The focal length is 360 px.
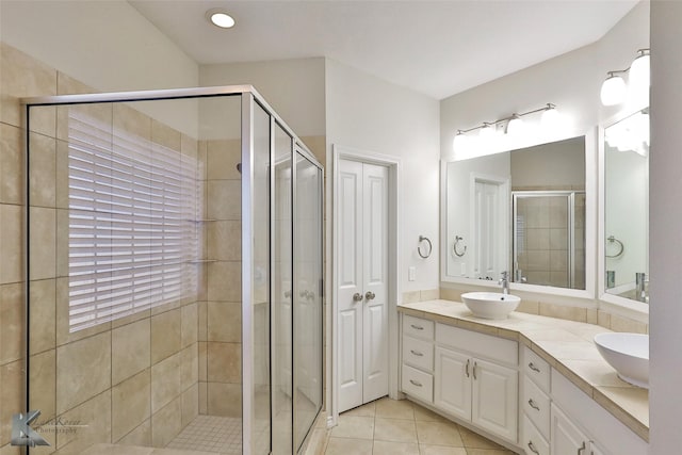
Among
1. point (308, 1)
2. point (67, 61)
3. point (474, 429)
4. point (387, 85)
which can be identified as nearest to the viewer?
point (67, 61)

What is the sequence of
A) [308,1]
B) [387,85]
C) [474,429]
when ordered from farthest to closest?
[387,85] → [474,429] → [308,1]

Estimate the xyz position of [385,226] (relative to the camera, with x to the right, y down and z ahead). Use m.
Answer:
(0.38, -0.01, 3.11)

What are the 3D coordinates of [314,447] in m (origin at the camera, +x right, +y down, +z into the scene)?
(-0.16, 1.32, 2.19)

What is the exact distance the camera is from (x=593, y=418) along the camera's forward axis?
1478mm

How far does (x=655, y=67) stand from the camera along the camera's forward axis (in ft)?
2.71

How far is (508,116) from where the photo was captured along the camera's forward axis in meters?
2.89

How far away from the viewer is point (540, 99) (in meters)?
2.70

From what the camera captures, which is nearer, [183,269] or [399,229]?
[183,269]

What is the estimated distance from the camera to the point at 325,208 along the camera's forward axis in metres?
2.66

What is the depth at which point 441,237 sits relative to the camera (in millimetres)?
3320

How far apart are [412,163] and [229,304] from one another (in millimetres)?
2244

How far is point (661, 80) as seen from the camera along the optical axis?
81 centimetres

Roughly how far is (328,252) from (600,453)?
181cm

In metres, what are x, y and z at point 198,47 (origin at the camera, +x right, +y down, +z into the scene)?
(-0.96, -1.21, 2.45)

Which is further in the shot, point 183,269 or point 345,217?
point 345,217

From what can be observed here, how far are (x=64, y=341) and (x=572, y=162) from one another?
3076 mm

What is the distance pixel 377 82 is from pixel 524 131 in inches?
47.5

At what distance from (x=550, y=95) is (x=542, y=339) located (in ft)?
5.68

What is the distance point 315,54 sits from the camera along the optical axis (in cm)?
259

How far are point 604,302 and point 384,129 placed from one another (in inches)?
77.1

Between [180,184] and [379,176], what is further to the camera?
[379,176]

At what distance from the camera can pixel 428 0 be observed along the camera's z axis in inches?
78.1
